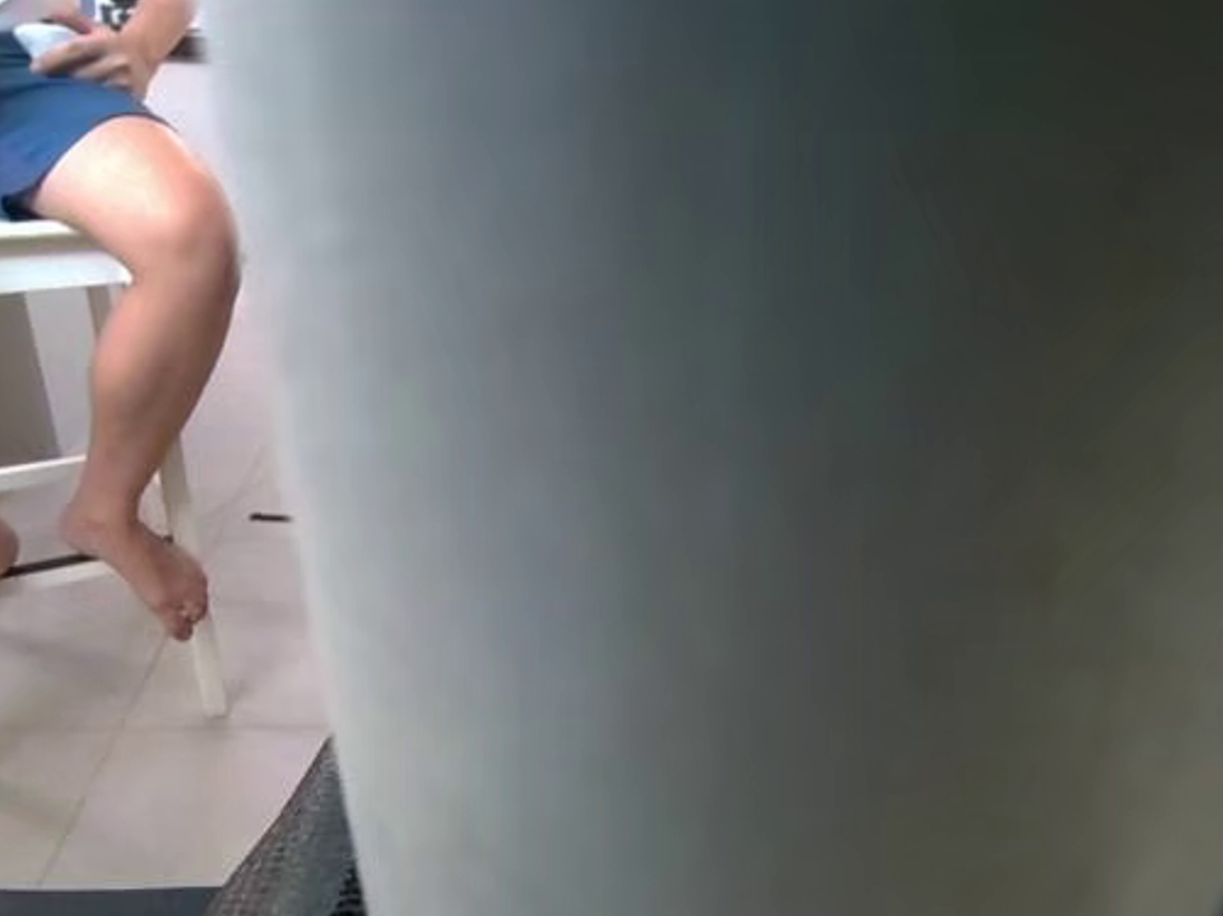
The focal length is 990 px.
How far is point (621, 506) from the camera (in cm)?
5.0
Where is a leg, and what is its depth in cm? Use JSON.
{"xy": [130, 189], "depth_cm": 91.5}
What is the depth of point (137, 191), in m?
0.91
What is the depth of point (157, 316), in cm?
92.8
